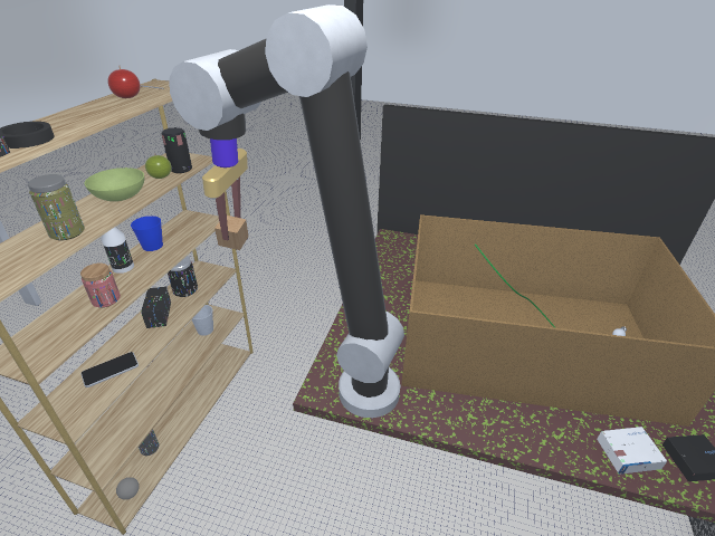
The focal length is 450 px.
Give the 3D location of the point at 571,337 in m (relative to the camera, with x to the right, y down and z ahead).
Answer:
(0.407, 0.133, 0.858)

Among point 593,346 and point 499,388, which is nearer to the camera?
point 593,346

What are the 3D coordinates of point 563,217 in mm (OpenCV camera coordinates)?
(625, -154, 1369)

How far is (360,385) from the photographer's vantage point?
36.75 inches

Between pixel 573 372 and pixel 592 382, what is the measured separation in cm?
4.8

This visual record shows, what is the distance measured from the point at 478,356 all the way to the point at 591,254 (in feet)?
1.640

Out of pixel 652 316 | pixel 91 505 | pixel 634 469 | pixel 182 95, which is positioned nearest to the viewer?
pixel 182 95

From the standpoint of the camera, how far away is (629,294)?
123.7 cm

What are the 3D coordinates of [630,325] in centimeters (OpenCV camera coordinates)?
(71.8, 15.1, 118.7)

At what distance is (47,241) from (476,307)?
1.080 m

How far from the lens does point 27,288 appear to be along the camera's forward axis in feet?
7.150

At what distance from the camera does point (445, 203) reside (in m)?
1.455

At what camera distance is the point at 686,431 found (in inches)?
36.66

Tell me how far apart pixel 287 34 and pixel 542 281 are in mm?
972

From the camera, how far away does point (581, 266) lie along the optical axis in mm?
1212

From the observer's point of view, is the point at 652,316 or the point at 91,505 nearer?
the point at 652,316

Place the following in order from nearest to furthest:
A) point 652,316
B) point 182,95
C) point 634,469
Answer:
point 182,95
point 634,469
point 652,316

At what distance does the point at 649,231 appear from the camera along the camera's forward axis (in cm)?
132.0

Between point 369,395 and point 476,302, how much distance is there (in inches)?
18.51

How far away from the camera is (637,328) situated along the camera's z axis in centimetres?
117.7

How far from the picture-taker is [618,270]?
1201mm

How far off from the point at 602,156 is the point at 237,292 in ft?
5.822
